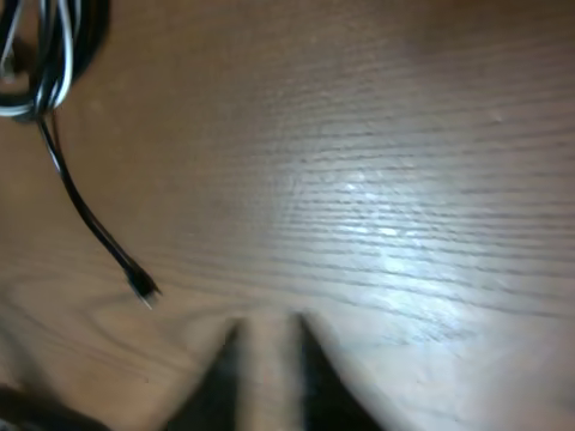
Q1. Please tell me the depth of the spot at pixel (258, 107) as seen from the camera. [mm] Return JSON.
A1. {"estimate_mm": 174}

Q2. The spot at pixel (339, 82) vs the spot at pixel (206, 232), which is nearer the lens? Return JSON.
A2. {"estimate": "spot at pixel (339, 82)"}

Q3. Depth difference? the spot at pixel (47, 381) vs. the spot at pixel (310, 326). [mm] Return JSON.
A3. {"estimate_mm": 178}

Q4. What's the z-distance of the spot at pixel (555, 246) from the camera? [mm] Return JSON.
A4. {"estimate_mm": 156}

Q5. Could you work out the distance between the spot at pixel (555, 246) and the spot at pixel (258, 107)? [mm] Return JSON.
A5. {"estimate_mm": 132}

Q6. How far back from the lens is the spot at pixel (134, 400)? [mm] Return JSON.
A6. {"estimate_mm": 343}

